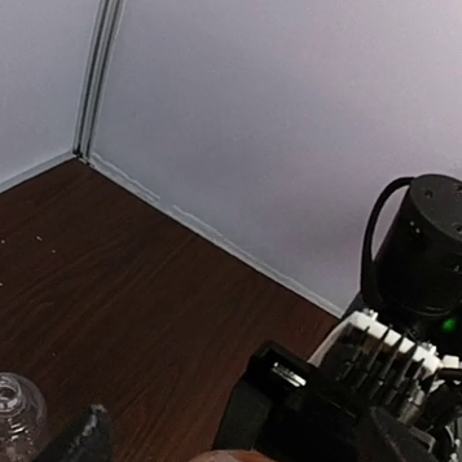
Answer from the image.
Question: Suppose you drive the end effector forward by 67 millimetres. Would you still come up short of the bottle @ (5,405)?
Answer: Yes

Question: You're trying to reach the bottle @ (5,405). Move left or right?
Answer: Left

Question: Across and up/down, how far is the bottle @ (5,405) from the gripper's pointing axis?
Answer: 173 millimetres to the left / 164 millimetres down

